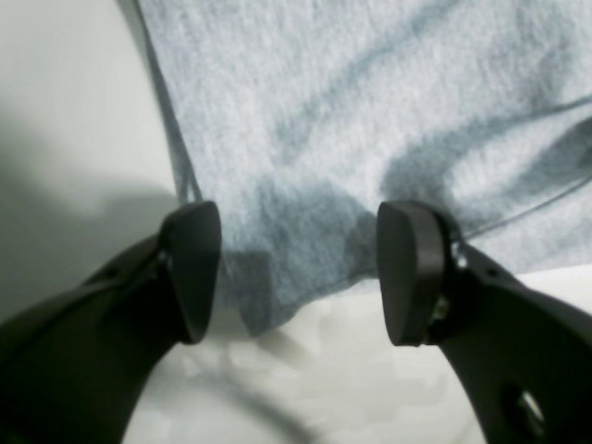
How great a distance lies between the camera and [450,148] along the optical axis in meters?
0.126

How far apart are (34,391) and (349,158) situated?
11.4cm

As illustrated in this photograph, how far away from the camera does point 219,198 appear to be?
0.452 ft

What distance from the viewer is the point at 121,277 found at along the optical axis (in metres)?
0.074

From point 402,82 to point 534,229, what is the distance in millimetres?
77

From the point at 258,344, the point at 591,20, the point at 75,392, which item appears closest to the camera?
the point at 75,392

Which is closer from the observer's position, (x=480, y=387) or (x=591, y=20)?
(x=480, y=387)

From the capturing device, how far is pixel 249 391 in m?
0.160

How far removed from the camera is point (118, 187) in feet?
0.489

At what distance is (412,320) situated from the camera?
0.266ft

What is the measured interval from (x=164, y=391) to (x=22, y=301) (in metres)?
0.083

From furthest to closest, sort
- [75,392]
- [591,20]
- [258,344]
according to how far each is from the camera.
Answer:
[258,344] → [591,20] → [75,392]

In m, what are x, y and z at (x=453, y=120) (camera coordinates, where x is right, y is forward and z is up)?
(0.059, 0.124, 0.038)

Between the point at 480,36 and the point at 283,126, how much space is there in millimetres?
77

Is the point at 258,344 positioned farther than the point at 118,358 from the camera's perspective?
Yes

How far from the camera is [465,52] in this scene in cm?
11.7

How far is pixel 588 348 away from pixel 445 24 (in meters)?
0.111

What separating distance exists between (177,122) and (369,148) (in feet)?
0.249

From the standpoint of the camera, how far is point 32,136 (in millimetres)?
150

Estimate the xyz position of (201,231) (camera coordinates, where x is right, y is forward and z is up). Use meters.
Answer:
(-0.028, 0.100, -0.003)

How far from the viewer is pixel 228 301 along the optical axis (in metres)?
0.151

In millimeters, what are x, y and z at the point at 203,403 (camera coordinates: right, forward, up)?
(-46, 165, -90)

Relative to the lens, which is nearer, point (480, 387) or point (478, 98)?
point (480, 387)
